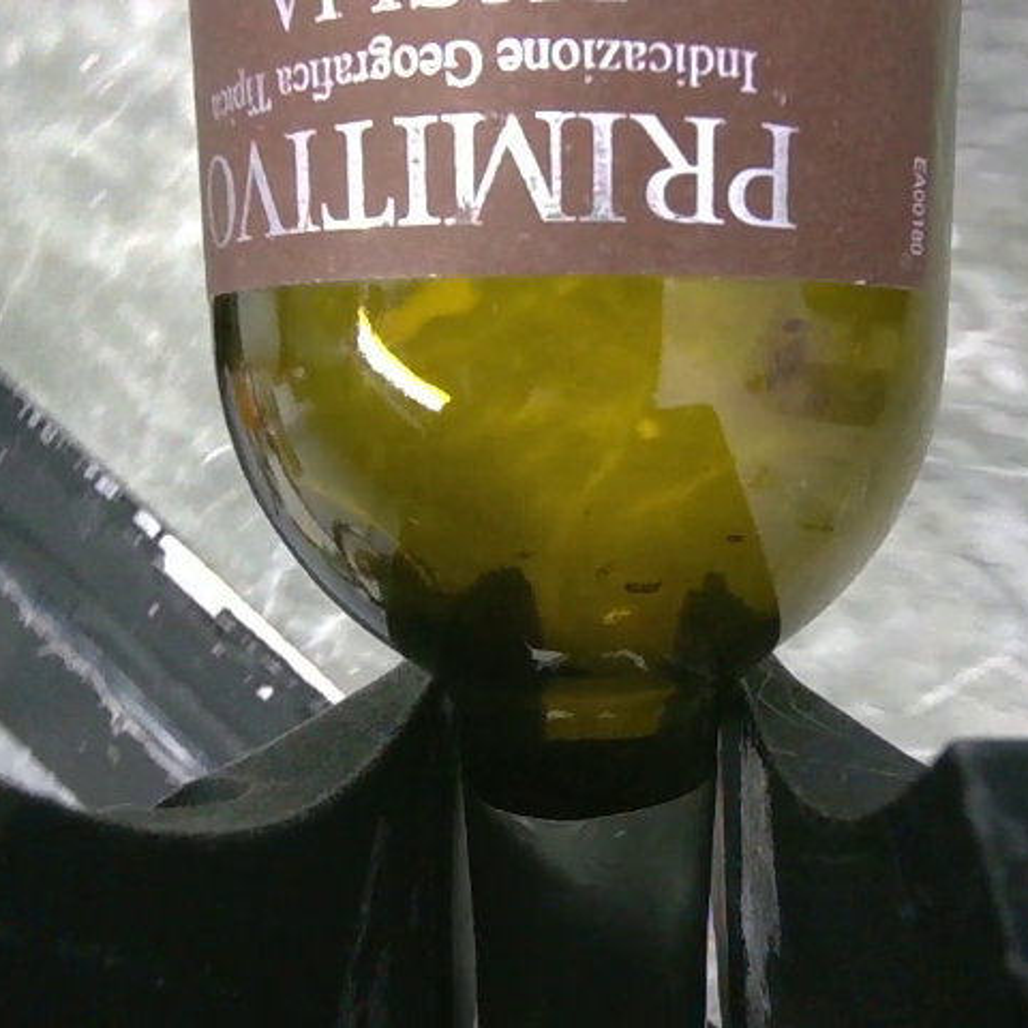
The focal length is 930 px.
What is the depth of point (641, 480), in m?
0.082
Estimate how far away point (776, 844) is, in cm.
6.7
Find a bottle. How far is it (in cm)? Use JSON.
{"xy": [572, 219], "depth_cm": 7.5}
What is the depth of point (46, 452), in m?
0.342
